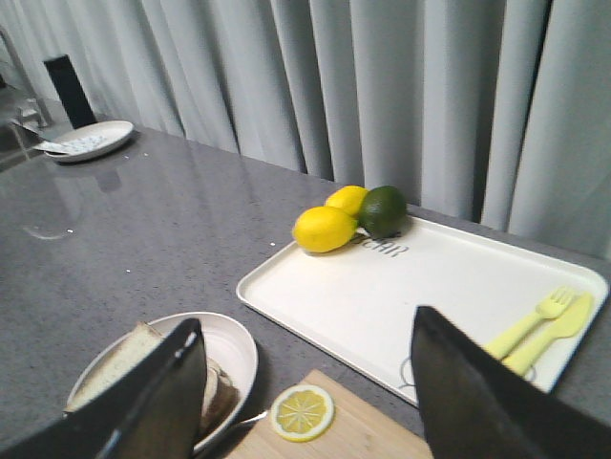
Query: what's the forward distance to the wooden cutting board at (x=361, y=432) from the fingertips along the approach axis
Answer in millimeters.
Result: ~221 millimeters
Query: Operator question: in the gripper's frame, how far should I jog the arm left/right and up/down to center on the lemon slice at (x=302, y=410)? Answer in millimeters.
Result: left 5 millimeters, down 246 millimeters
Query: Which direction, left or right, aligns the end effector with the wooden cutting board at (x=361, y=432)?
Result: right
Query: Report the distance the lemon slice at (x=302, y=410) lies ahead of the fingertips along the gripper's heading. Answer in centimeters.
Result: ~24.7 centimeters
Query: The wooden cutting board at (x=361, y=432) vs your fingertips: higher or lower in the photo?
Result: lower
